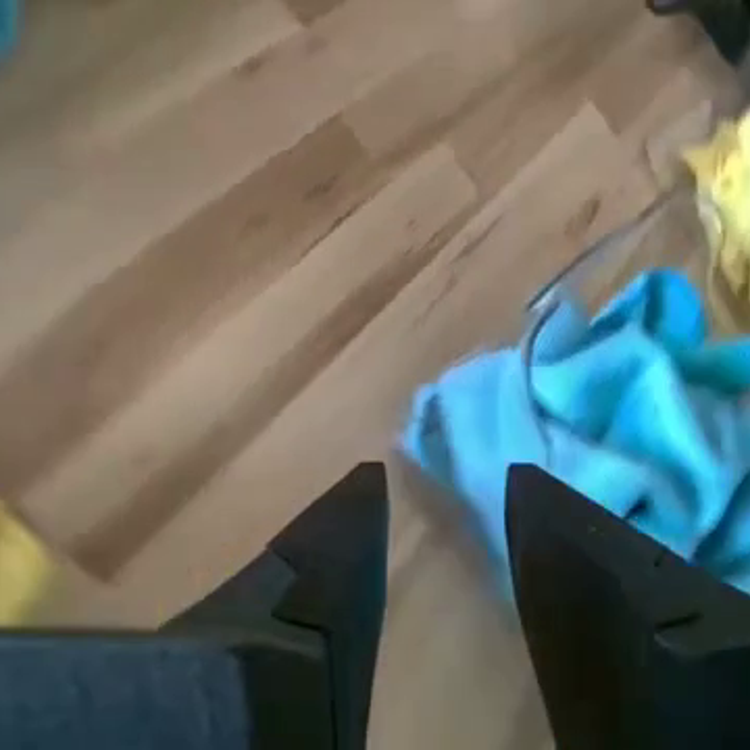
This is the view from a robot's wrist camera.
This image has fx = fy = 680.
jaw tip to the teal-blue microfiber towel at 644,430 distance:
179 mm
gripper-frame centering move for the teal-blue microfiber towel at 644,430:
right: 88 mm, down: 53 mm
